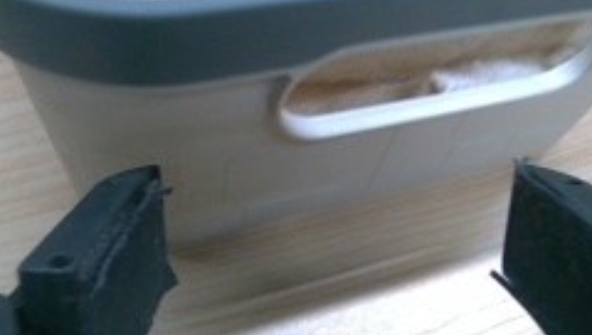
slot handle in view	Y.
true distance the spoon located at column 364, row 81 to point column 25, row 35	No spoon in this image.
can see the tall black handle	N.
